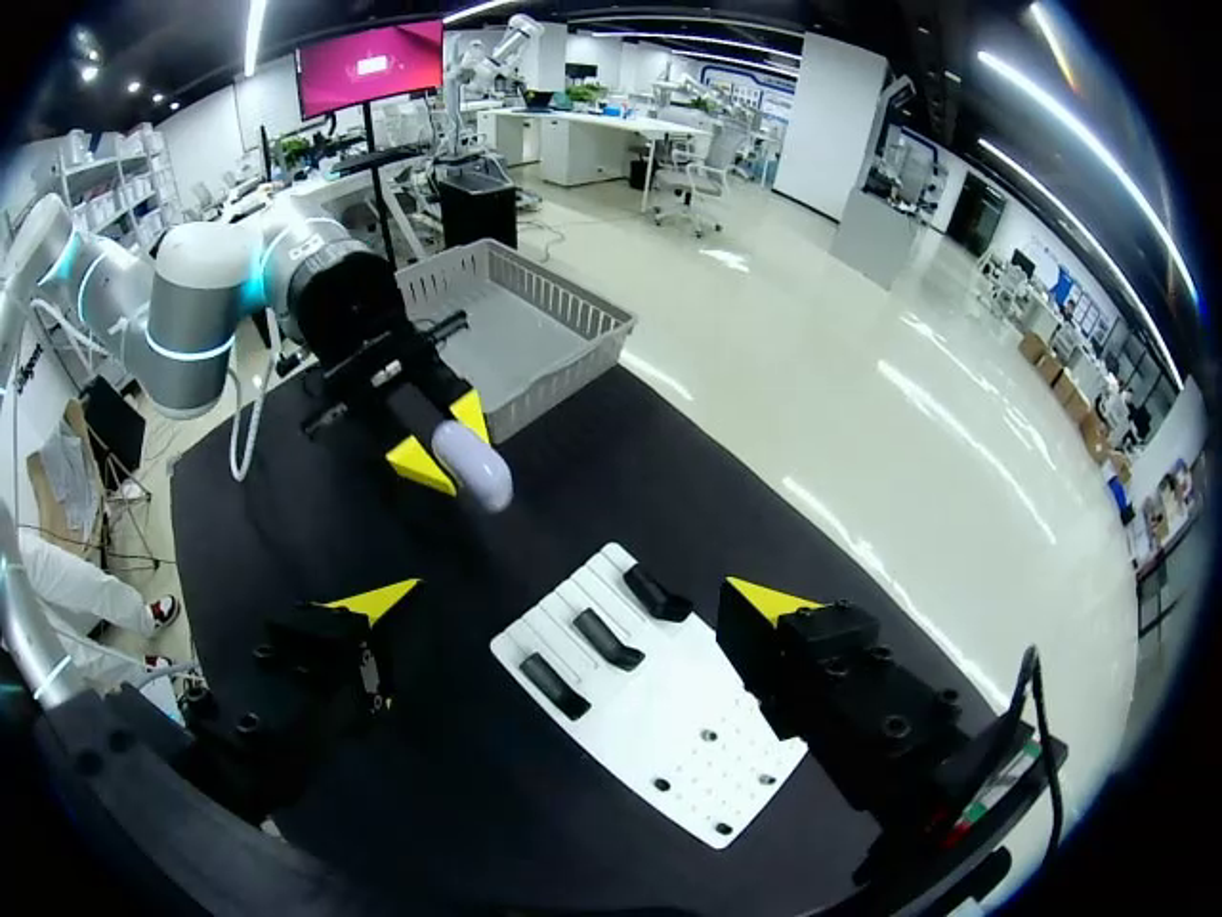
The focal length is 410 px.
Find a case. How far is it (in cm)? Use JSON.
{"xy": [470, 467], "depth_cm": 19.5}
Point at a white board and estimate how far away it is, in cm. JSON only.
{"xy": [661, 713], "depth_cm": 28.5}
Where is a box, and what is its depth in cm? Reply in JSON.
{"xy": [514, 342], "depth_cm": 56.1}
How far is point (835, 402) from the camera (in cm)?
170.6
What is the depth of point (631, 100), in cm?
306.0
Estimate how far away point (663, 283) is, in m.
2.19
